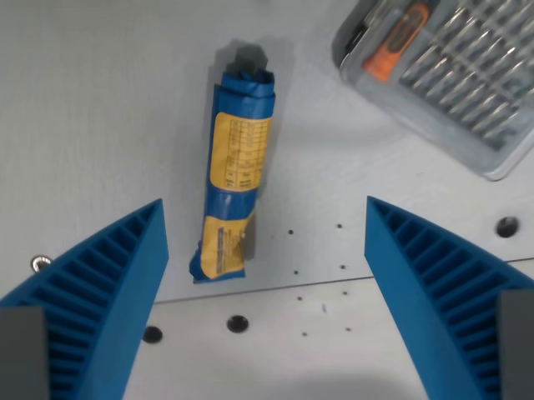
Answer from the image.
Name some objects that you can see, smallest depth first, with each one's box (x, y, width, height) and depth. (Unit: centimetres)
- blue rolled plastic package: [189, 70, 86, 212], 29.5 cm
- orange screwdriver handle: [363, 2, 66, 80], 30.1 cm

